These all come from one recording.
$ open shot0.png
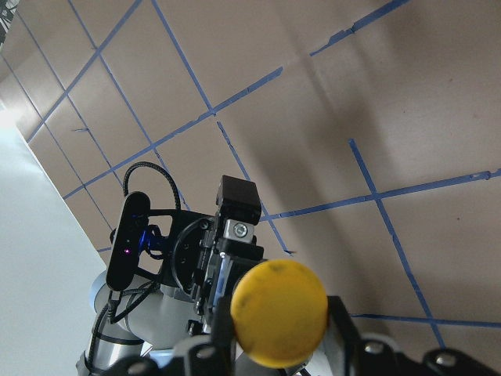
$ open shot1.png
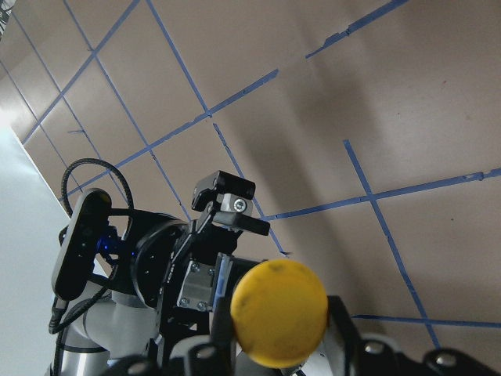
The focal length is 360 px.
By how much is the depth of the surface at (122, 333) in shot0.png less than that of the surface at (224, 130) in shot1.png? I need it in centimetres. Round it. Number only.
21
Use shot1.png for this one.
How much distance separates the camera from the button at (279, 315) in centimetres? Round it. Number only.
14
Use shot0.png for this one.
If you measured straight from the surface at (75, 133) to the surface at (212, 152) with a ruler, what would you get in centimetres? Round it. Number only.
55
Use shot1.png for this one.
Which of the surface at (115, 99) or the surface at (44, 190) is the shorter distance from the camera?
surface at (115, 99)
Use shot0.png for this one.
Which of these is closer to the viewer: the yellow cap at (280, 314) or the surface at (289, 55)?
yellow cap at (280, 314)
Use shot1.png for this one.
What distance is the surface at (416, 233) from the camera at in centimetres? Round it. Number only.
56
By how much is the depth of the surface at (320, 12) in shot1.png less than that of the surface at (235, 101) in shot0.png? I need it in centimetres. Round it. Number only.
16
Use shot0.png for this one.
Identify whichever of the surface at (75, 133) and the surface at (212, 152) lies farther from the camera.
surface at (75, 133)
